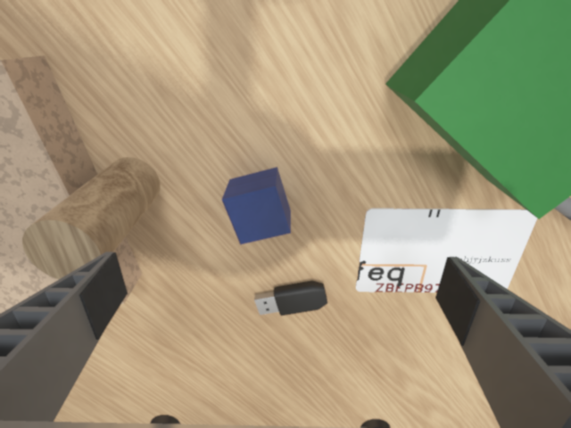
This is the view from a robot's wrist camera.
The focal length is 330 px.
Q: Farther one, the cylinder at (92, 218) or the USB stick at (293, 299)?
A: USB stick
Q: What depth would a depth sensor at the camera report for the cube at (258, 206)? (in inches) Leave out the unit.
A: 5.5
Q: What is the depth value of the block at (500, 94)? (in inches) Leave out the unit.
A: 4.1
